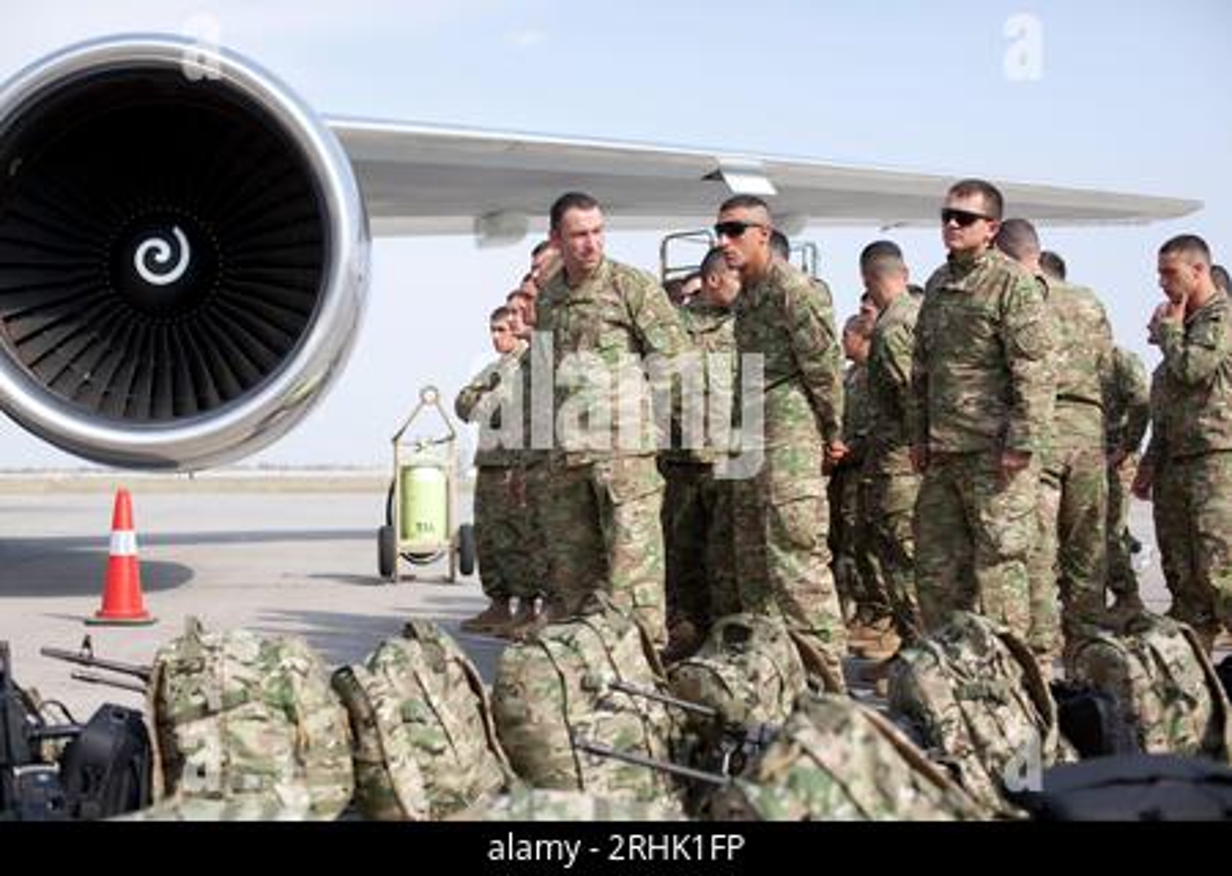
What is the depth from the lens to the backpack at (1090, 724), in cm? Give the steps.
Opposite edges: (1059, 730), (1138, 730)
Real span across the view ≈ 18.0 cm
Apparent span = 1138 − 1059 = 79 px
Focal length ≈ 1900 px
Depth = focal length × real span ÷ apparent span = 1900 × 18.0 ÷ 79 = 432.9 cm
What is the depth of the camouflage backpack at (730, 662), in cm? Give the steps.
Opposite edges: (668, 672), (806, 672)
Real span across the view ≈ 31.9 cm
Apparent span = 806 − 668 = 138 px
Depth = focal length × real span ÷ apparent span = 1900 × 31.9 ÷ 138 = 439.2 cm
